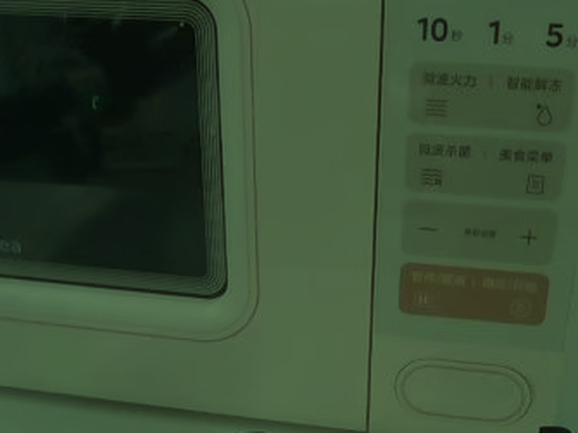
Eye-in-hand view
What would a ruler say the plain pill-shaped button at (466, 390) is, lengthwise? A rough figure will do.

6 centimeters.

